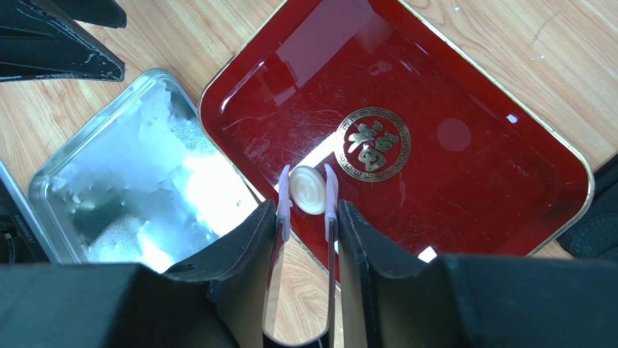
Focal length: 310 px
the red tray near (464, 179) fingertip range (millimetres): 130
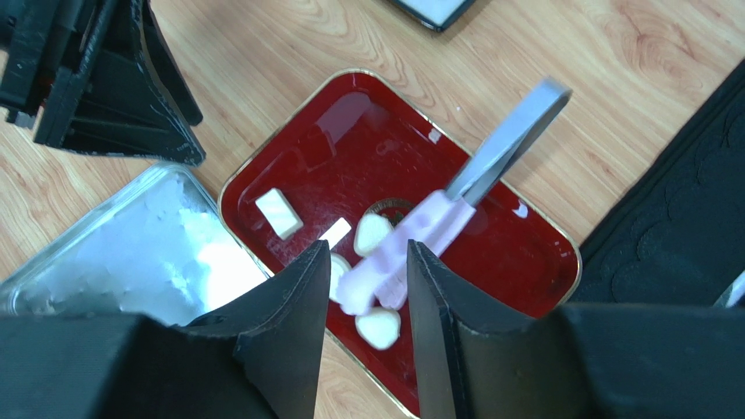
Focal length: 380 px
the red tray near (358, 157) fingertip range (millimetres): 164
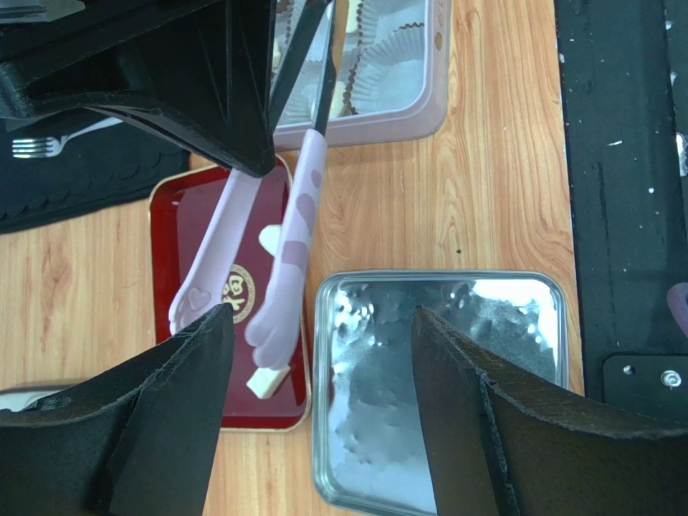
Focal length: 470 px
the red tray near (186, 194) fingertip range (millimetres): 358
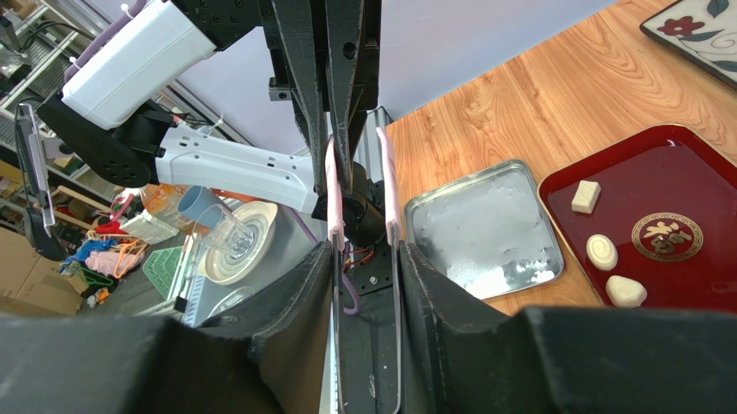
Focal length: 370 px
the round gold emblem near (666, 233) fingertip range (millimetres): 376
